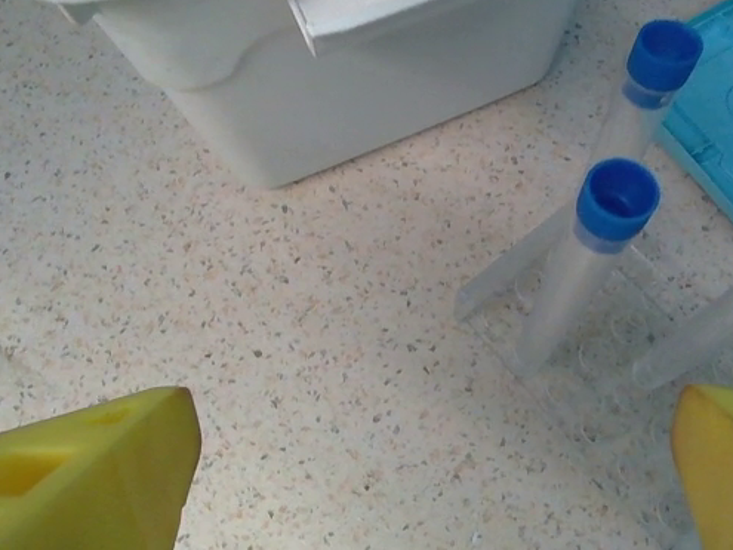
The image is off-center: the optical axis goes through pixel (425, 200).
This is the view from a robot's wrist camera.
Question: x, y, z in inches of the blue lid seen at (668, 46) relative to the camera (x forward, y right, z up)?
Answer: (5.4, 2.3, 1.4)

